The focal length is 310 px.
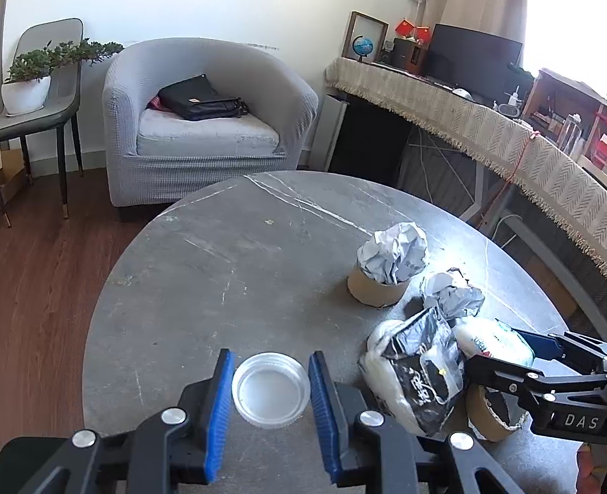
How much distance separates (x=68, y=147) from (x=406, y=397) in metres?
1.676

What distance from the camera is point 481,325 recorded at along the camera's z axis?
7.14 inches

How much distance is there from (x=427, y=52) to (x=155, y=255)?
1.858 metres

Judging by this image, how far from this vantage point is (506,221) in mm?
1024

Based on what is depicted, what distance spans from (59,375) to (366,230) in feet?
2.424

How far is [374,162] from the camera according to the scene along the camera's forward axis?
1.635 metres

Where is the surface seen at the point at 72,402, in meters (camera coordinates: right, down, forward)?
(-0.512, 0.337, 0.474)

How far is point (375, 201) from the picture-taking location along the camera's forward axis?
0.364m

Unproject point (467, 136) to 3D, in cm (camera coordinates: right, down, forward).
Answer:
(55.5, -38.0, 88.0)

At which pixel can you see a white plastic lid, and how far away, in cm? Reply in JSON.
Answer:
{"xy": [271, 391], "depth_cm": 11.5}

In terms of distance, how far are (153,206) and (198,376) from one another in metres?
1.148

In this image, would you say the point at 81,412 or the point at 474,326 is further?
the point at 81,412

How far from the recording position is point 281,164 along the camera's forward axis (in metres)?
1.073

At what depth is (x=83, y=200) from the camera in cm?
105.8

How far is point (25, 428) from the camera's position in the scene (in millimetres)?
371

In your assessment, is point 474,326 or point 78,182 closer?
point 474,326

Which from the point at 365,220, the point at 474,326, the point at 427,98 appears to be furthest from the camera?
the point at 427,98

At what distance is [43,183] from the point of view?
1.092 m
